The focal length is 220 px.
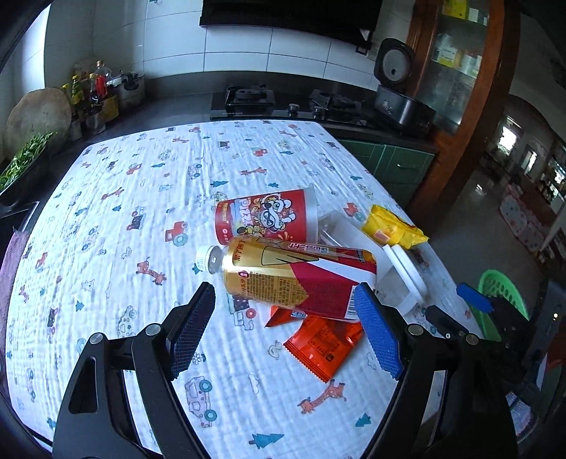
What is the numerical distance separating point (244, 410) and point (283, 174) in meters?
0.39

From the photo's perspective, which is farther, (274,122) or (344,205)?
(274,122)

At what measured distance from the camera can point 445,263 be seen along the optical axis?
1382 millimetres

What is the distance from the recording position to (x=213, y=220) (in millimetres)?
309

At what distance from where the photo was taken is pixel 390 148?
2.783 feet

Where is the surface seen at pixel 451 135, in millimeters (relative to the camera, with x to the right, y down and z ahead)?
(888, -493, 834)

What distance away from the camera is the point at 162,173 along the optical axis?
1.237 ft

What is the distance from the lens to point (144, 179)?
1.172 ft

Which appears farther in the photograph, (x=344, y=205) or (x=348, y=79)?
(x=348, y=79)

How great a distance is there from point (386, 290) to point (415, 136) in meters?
1.00

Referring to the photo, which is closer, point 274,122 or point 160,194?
point 160,194

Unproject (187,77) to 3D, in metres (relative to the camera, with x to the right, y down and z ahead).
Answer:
(-0.496, -0.764, 0.830)

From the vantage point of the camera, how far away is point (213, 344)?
0.634 ft

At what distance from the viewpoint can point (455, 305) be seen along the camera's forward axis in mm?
256

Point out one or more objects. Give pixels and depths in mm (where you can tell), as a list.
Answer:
- cup [264, 216]: 239 mm
- cartoon-print table [106, 218]: 278 mm
- bottle [298, 275]: 184 mm
- stove [286, 102]
- red wrapper [323, 345]: 197 mm

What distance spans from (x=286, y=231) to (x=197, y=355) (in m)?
0.17

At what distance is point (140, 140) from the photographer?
1.550 feet

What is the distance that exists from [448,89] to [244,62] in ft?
3.72
